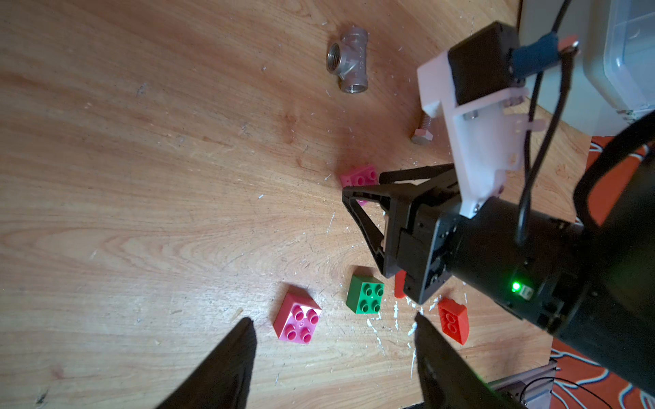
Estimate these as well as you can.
Question: in gripper-cam coordinates, is the metal tee fitting at 349,60 an up move or a down move?
1: down 2: up
Answer: 2: up

Question: The grey bolt at 421,132 — how far ahead of the fingertips along the approach axis?
1: 119mm 2: 205mm
Answer: 2: 205mm

Question: Move the jaws to point at the grey bolt at 421,132: how far each way?
1: right by 104mm, up by 32mm 2: left by 104mm, up by 32mm 3: right by 104mm, down by 32mm 4: left by 104mm, down by 32mm
Answer: 1: right by 104mm, up by 32mm

Question: I need to center on the green brick at 367,294. Shift left or right?
1: right 2: left
Answer: 1: right

Question: left or right of the gripper, the metal tee fitting at 349,60?
1: left 2: right
Answer: 2: right

Question: Depth to the metal tee fitting at 349,60, please.
1: 66mm 2: 115mm 3: 201mm
Answer: 3: 201mm

